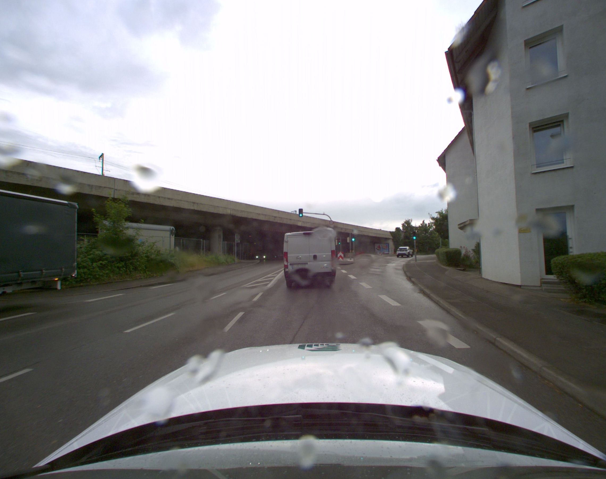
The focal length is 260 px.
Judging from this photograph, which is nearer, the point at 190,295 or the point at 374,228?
the point at 190,295

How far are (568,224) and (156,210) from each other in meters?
31.3

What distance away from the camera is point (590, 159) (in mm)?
7003

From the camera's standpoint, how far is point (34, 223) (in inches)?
313

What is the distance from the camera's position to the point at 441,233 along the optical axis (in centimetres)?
2871

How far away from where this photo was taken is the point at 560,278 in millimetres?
6147

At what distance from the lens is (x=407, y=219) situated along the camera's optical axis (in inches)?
2941

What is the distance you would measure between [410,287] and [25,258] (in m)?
12.2

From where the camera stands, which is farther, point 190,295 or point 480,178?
point 480,178

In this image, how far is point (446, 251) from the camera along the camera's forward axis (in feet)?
53.9

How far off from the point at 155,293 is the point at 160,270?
6.60 m

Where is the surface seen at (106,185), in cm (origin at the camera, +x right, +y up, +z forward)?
(-1661, 449, 2294)

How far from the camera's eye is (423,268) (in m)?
15.8

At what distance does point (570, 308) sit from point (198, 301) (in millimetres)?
9273

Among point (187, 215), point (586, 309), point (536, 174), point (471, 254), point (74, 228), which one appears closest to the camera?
point (586, 309)

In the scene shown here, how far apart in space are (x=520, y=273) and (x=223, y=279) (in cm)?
1282

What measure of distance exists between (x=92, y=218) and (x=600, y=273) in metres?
20.0

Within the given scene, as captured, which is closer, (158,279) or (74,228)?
(74,228)

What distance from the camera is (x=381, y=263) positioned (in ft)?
76.5

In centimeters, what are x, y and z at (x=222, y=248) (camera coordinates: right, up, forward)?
(-1051, -127, 3474)

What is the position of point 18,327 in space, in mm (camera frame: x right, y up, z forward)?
(-6004, -1857, 5762)

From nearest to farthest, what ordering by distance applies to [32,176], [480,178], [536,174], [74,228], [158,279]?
1. [536,174]
2. [74,228]
3. [480,178]
4. [158,279]
5. [32,176]

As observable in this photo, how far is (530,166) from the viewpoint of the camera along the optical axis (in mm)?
7884
